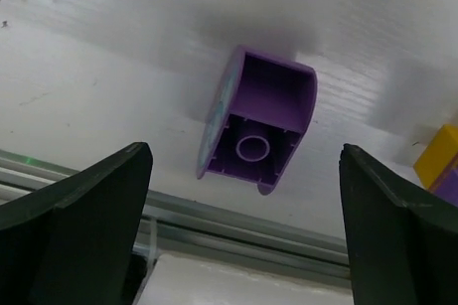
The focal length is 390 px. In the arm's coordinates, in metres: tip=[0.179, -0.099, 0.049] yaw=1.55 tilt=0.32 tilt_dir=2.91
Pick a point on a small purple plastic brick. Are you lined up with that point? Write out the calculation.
Small purple plastic brick: at (257, 121)
Going straight down, the gripper lands at: (236, 146)
Gap right in the picture ≈ 0.009 m
Gap up in the picture ≈ 0.008 m
Picture right, in the arm's axes = (cos(yaw), sin(yaw)) = (cos(1.55), sin(1.55)) = (0.021, 1.000)
Picture up, in the arm's axes = (-sin(yaw), cos(yaw)) = (-1.000, 0.021)
Move = gap right * picture right + gap up * picture up = 0.009 * (0.021, 1.000) + 0.008 * (-1.000, 0.021) = (-0.008, 0.009) m
New position = tip + move = (0.179, -0.099) + (-0.008, 0.009) = (0.171, -0.090) m
Distance to move = sqrt((-0.008)^2 + 0.009^2) = 0.012 m
Lined up (within 0.02 m)? 0.012 < 0.02, so yes
